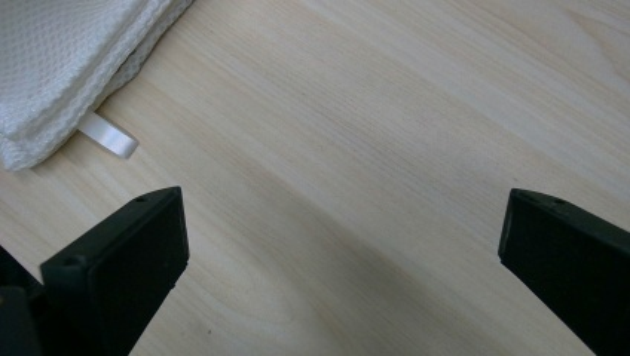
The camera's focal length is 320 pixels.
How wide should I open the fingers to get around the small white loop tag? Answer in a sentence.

The real width of the small white loop tag is roughly 13 mm.

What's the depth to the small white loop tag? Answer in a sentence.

The range from the camera to the small white loop tag is 162 mm.

